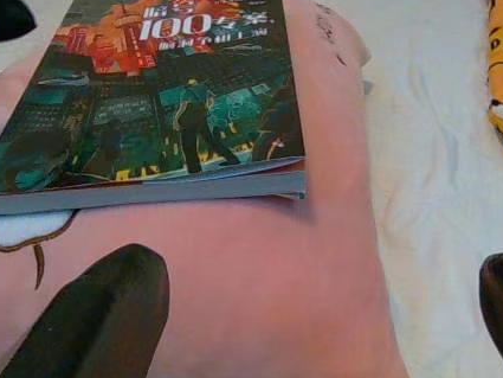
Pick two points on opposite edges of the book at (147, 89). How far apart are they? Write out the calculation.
True size ≈ 14.6 cm
Edges: (23, 97), (293, 81)
Apparent size = √((293 - 23)² + (97 - 81)²) = 270 px
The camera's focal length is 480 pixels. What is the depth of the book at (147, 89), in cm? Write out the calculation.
Depth = focal length · true size / apparent size = 480 · 14.6 / 270 = 26.0 cm
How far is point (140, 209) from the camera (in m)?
0.207
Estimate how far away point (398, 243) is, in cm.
34.2
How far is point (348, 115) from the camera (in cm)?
29.9
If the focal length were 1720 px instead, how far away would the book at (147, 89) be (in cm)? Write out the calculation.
Depth = focal length · true size / apparent size = 1720 · 14.6 / 270 = 93.0 cm
